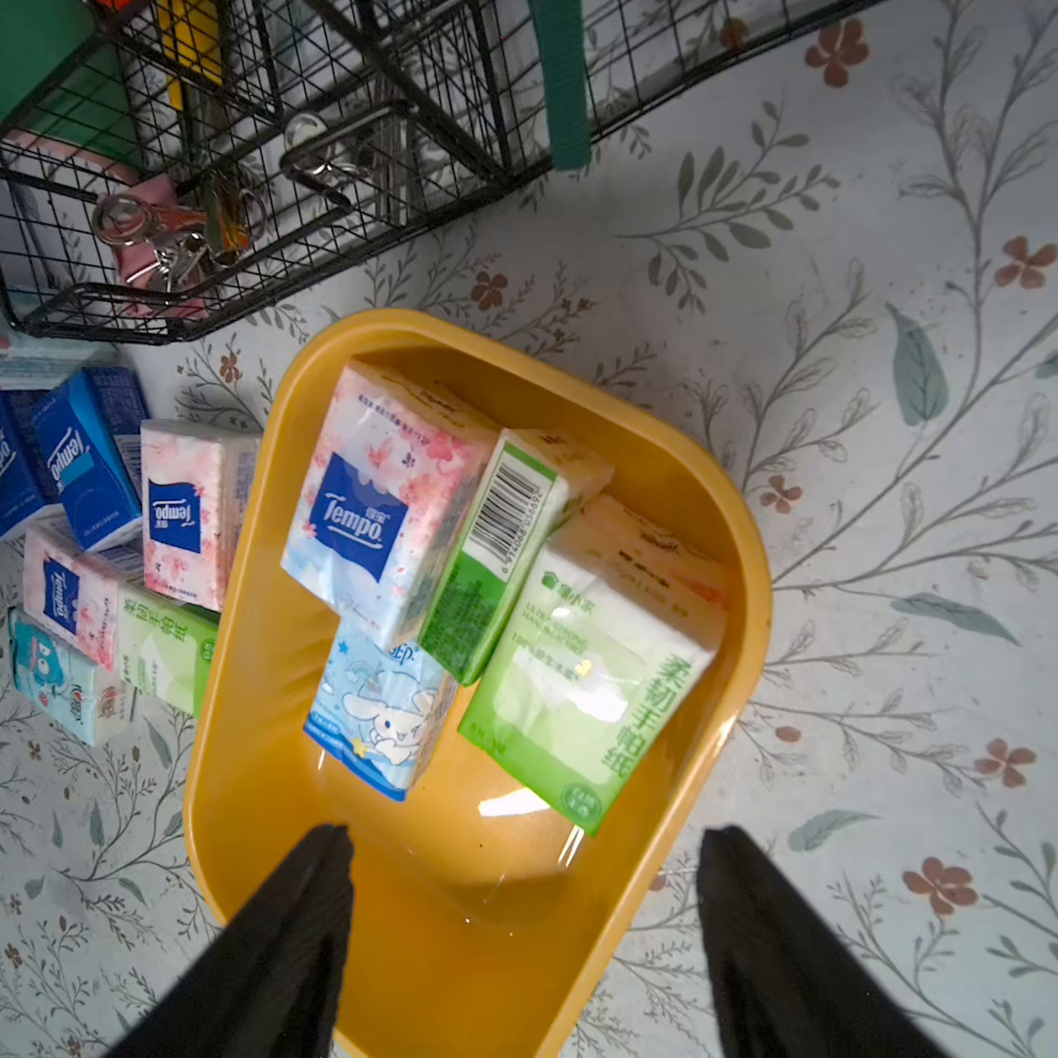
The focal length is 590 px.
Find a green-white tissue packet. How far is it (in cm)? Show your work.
Location: (613, 637)
Edges: (511, 774), (650, 569)
Size in pixels = sqrt((650 - 511)^2 + (774 - 569)^2) = 248 px
Physical size ≈ 7.5 cm
Distance from the camera = focal length * physical size / size in pixels = 590 * 7.5 / 248 = 17.8 cm
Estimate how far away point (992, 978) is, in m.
0.203
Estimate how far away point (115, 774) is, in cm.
37.9
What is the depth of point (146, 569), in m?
0.292
